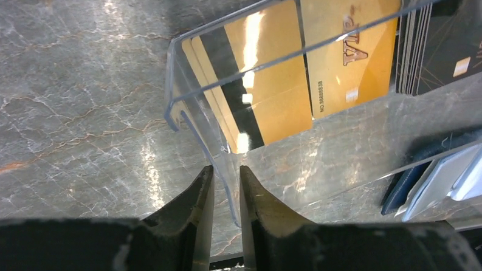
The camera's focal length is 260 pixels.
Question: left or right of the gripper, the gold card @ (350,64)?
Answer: right

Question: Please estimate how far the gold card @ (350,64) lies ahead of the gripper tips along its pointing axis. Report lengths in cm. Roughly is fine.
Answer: ~6 centimetres

